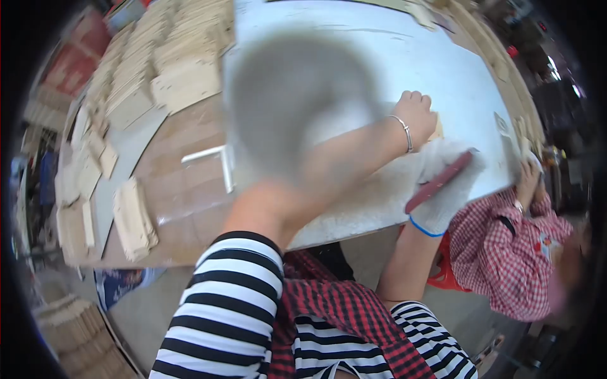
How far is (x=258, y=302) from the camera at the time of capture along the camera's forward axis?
0.12 m

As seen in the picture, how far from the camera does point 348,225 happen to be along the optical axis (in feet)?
1.01

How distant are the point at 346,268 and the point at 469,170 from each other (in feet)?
1.11

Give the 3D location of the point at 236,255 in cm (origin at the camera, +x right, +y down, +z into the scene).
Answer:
(-5.6, 4.3, 14.1)

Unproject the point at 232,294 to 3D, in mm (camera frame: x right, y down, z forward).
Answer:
(-51, 63, 113)

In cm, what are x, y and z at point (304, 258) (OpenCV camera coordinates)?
(-0.8, 11.5, 37.9)

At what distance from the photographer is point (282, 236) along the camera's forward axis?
19.1cm

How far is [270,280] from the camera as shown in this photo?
0.462ft

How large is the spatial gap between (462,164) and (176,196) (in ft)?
1.29

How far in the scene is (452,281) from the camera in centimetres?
61.0

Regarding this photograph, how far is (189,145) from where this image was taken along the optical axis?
0.29 m

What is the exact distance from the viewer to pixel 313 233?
0.996 ft

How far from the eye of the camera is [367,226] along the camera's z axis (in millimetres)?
310

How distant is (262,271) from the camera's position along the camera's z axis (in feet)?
0.46
